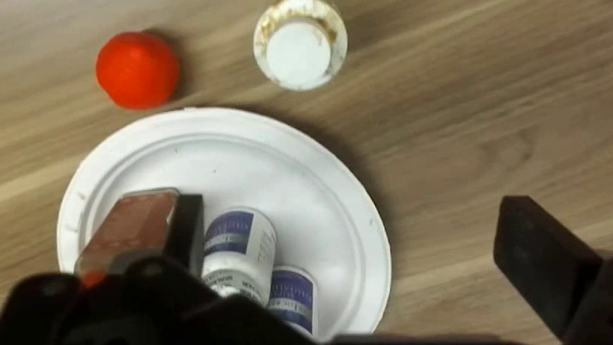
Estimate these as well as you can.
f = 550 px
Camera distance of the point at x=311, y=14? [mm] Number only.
231
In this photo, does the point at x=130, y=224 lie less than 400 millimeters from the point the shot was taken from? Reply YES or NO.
YES
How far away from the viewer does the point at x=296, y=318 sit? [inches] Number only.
13.1
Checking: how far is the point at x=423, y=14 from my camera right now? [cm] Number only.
30.7
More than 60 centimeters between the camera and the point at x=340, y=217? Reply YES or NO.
NO
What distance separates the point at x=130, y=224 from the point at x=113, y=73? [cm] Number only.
8.8
